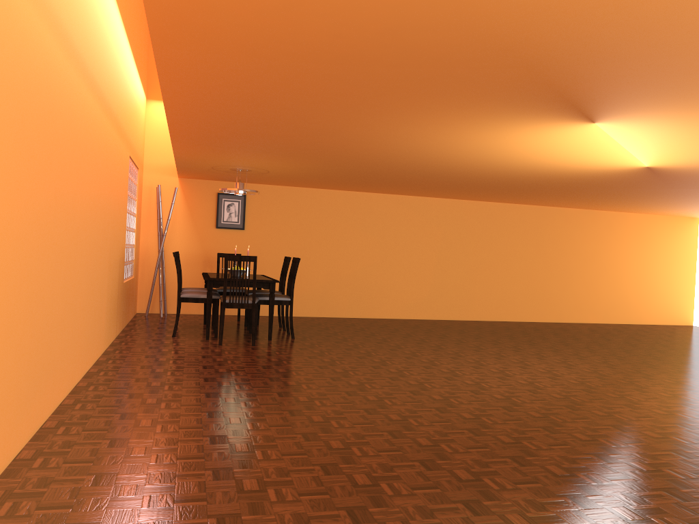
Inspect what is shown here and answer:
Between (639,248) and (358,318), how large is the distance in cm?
465

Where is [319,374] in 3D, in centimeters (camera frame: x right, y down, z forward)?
(-21, 79, 425)

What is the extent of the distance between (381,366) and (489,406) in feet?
4.23

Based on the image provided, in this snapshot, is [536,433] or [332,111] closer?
[536,433]

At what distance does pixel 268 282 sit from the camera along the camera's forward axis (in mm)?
5696

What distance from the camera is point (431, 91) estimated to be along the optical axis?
3126 millimetres

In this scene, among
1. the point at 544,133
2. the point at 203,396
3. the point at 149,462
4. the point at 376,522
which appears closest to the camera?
the point at 376,522

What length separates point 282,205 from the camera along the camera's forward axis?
7949 millimetres

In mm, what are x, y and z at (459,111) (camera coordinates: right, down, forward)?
(640, -873, 3513)

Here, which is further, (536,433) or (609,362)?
(609,362)

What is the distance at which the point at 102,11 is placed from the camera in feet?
12.9

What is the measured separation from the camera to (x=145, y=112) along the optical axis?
7.46 meters

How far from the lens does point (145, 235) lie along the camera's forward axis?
753 cm

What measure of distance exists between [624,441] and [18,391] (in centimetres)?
274

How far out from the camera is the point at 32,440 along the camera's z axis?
8.40 feet

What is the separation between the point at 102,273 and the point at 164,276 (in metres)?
2.96

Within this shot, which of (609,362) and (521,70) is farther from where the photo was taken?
(609,362)

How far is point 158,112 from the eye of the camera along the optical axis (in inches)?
297

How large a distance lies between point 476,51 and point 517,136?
1733mm

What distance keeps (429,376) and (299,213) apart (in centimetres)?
412

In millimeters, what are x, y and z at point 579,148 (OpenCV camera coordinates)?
(1681, -832, 4431)

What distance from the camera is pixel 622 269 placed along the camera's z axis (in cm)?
929

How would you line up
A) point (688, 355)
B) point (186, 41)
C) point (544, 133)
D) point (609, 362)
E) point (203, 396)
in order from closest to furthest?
point (186, 41) → point (203, 396) → point (544, 133) → point (609, 362) → point (688, 355)
